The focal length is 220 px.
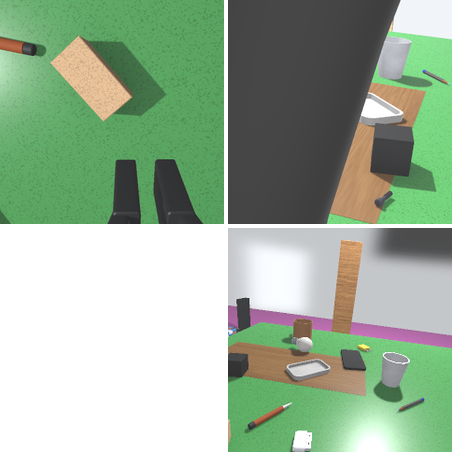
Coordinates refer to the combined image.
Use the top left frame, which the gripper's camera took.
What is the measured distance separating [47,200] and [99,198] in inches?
2.31

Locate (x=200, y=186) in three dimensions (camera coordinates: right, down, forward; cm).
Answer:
(9.6, 8.1, 23.4)

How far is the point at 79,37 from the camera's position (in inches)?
7.09

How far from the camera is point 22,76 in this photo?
22.9 cm

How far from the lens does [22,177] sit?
25.1 centimetres

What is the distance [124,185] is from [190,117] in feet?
0.52

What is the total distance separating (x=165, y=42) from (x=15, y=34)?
0.15 metres

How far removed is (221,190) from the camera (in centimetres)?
23.3

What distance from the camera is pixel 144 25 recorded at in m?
0.21

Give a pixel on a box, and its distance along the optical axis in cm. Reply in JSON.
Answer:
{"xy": [92, 78], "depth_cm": 18.5}

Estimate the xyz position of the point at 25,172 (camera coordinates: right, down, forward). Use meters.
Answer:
(-0.095, 0.067, 0.250)

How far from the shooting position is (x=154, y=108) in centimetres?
22.2

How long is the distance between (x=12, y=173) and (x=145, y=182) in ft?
0.48

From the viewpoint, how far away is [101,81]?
0.18 metres

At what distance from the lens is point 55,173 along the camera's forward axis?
0.25 m
